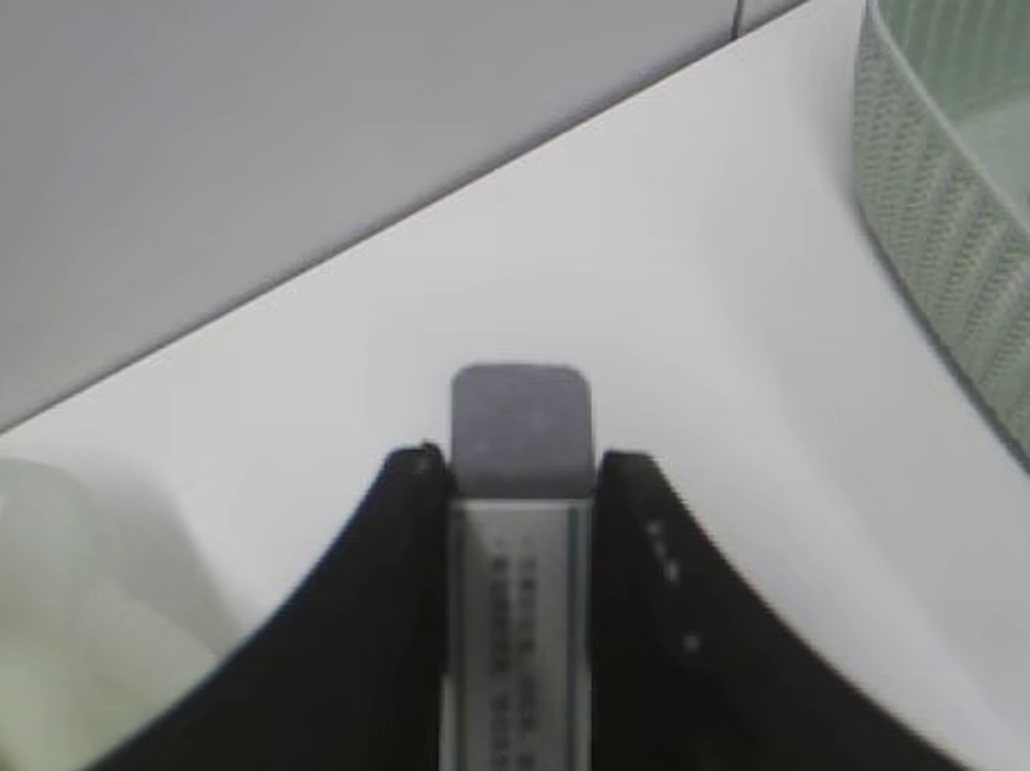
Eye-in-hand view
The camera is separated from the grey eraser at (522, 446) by 115 mm.
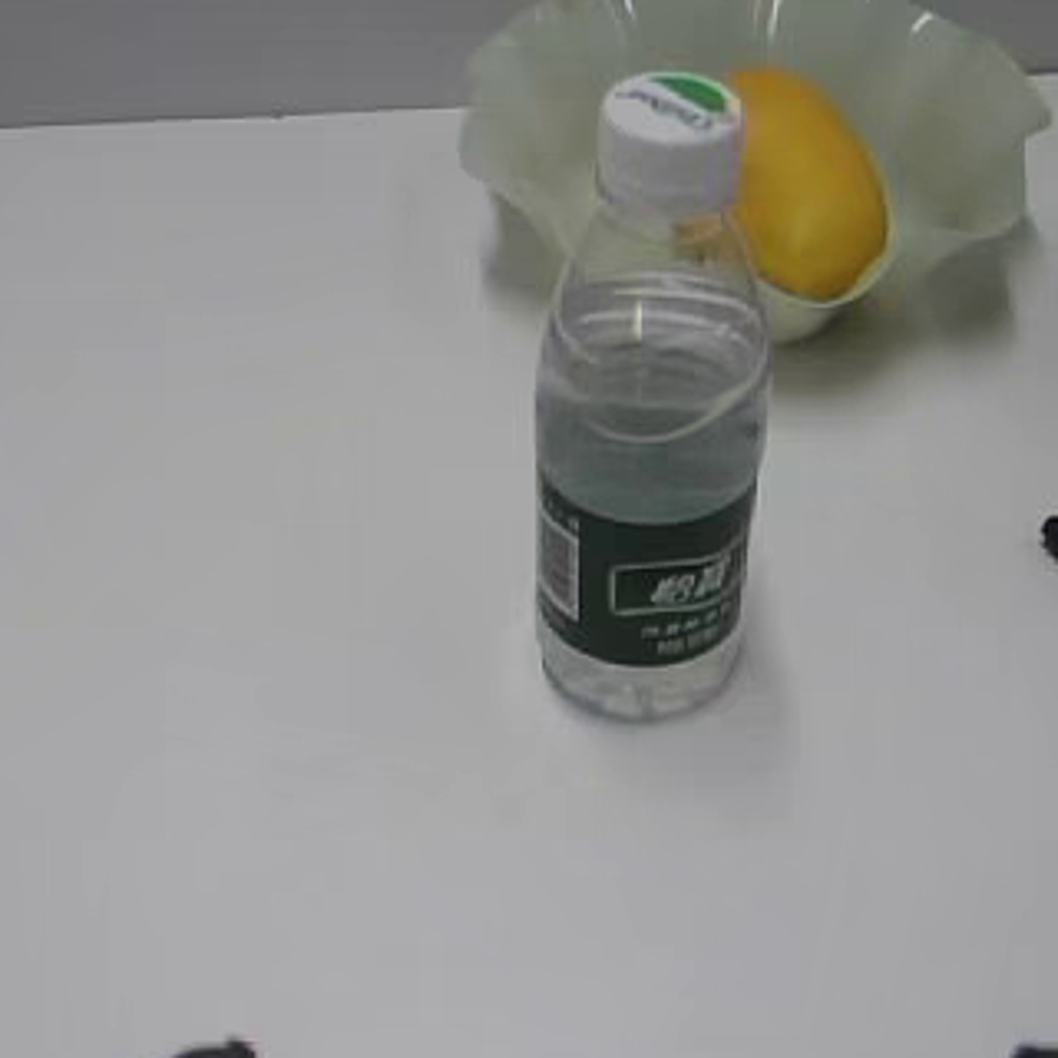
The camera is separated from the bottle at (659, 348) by 375 mm.
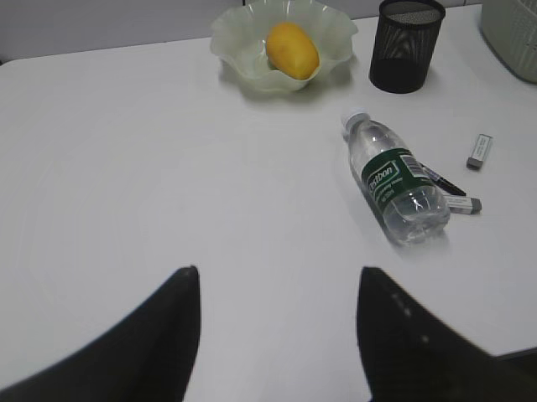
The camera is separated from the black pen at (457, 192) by 448 mm.
